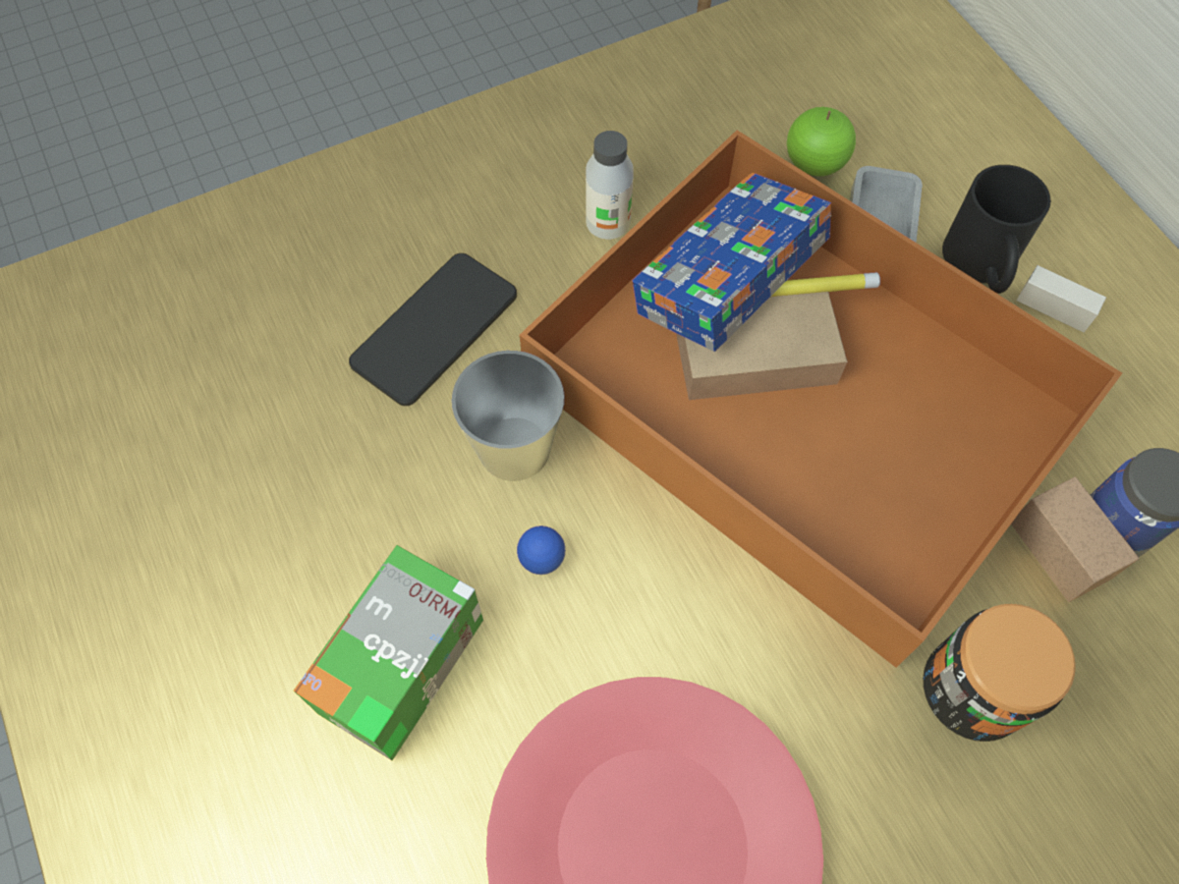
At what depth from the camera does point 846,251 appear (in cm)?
99.5

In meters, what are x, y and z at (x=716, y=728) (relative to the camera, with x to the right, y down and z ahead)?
(0.096, 0.217, 0.799)

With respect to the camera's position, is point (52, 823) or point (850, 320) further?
point (850, 320)

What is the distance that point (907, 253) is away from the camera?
0.94m

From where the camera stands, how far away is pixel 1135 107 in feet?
3.29

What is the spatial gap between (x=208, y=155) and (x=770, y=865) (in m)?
1.99

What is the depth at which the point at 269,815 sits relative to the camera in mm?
783

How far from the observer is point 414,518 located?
0.89 metres

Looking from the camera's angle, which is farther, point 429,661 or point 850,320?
point 850,320

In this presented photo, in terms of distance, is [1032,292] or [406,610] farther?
[1032,292]

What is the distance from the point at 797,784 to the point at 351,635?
0.34 m

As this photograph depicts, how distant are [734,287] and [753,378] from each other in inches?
3.44

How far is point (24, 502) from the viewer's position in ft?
2.94

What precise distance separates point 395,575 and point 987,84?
2.654ft

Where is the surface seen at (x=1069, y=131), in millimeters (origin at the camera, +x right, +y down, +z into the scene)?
(497, -322, 1092)

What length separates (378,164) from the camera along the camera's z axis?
3.485ft

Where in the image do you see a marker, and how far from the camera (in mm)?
[828, 284], 928 mm

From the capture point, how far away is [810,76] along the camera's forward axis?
3.669ft

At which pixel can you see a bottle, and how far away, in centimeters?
(609, 186), 95.3 centimeters
